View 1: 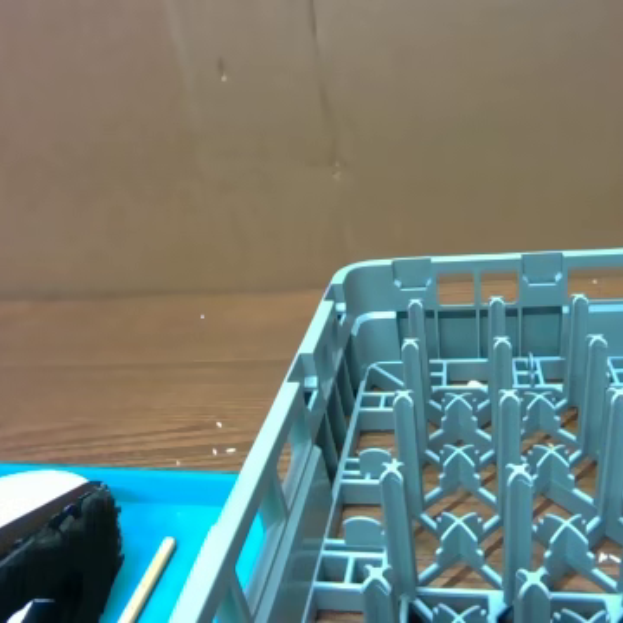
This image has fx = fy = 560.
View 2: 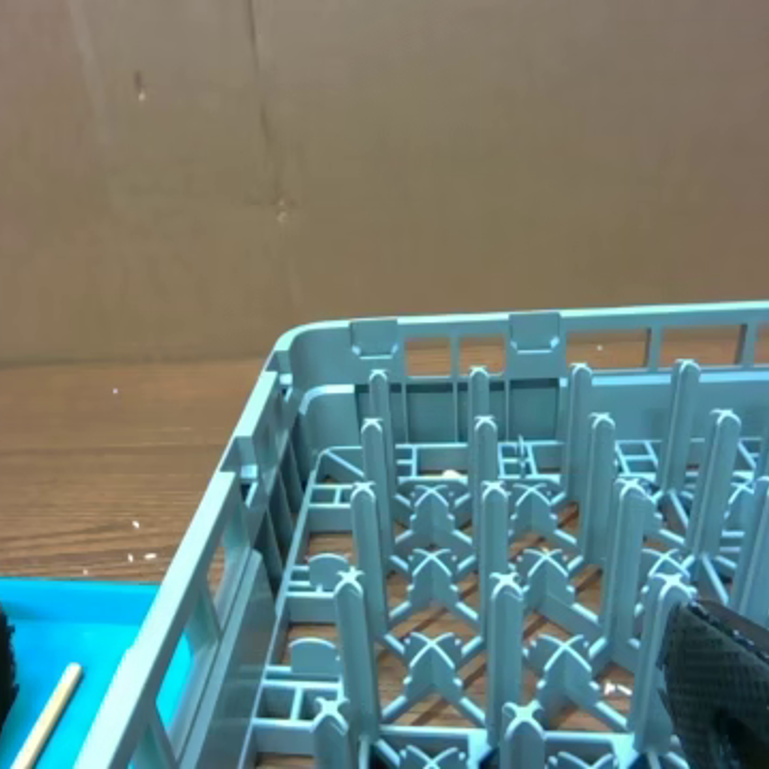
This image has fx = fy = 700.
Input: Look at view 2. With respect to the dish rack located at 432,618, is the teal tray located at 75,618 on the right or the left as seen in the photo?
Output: Left
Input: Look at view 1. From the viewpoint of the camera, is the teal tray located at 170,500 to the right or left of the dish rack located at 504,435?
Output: Left
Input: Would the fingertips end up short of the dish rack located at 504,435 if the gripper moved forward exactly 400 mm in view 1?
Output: No
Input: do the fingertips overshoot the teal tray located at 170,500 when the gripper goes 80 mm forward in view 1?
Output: No
